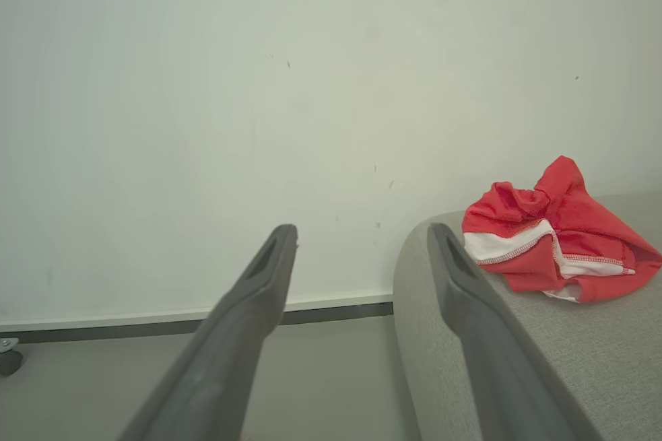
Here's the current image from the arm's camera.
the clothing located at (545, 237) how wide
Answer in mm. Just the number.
172
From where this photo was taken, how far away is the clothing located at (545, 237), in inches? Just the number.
13.2
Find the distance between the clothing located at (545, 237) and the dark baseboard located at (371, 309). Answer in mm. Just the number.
557
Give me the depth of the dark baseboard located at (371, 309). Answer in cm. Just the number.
82.3
